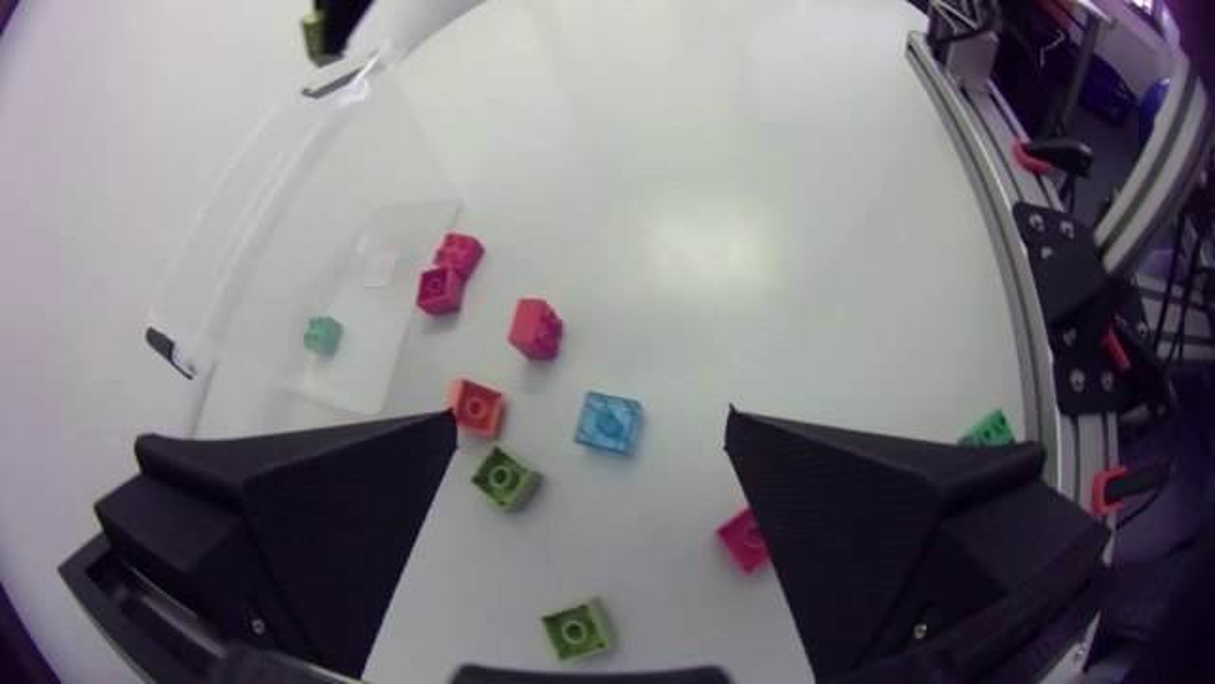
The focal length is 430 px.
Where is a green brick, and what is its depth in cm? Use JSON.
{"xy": [579, 635], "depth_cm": 19.2}
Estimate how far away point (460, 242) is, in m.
0.351
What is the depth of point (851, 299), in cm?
25.1
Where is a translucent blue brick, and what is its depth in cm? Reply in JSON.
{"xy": [610, 420], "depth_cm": 24.4}
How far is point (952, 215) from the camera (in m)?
0.250
